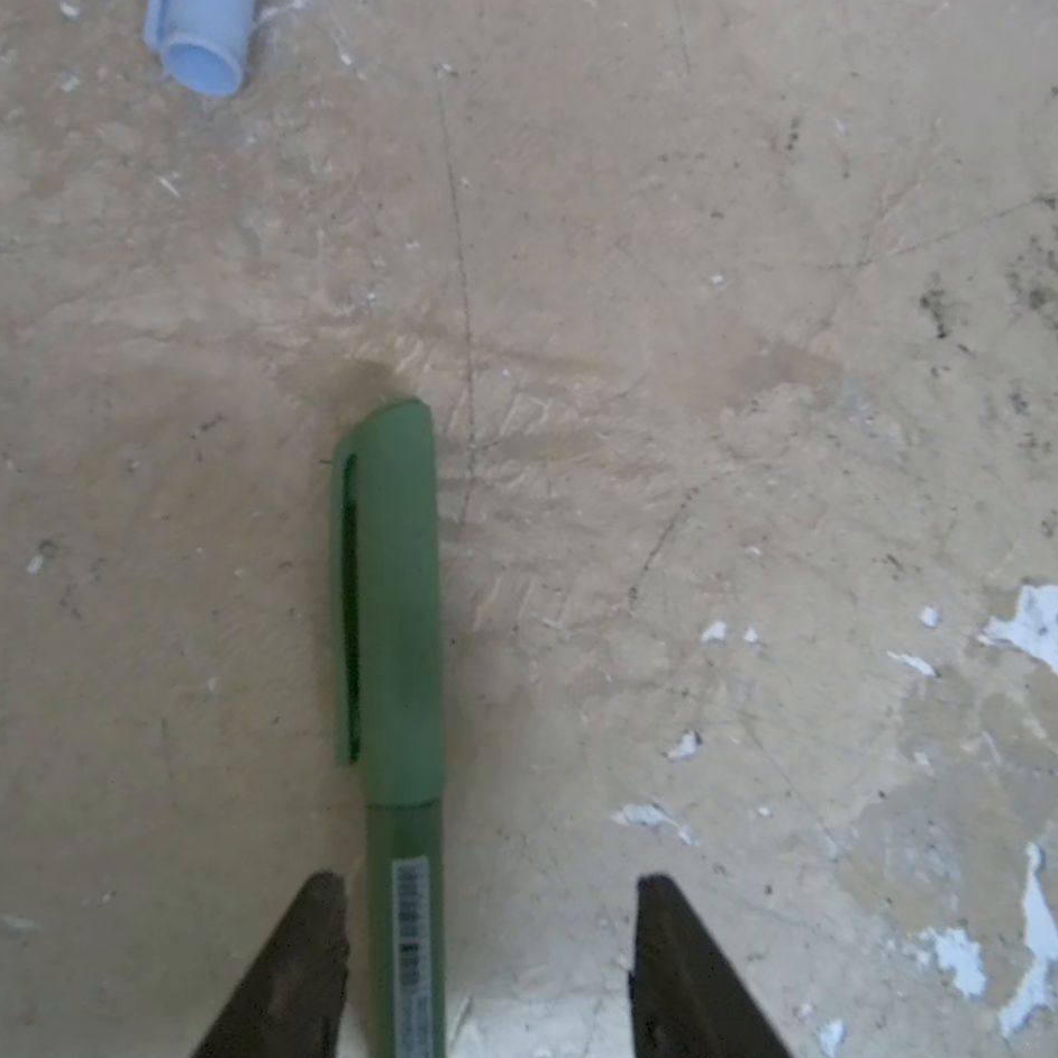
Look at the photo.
For this image, determine the depth of the green cap located at (384, 563).
5 inches.
